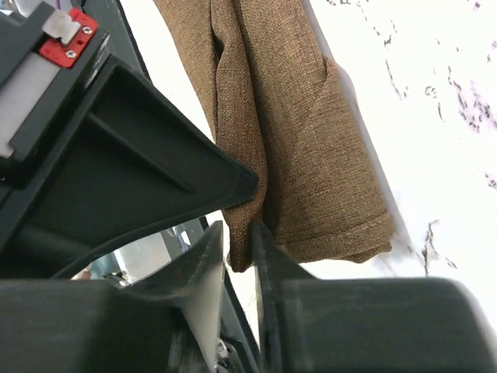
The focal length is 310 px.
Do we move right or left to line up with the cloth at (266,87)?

Right, judging by the image.

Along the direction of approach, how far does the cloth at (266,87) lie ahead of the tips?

About 4.6 cm along the axis.

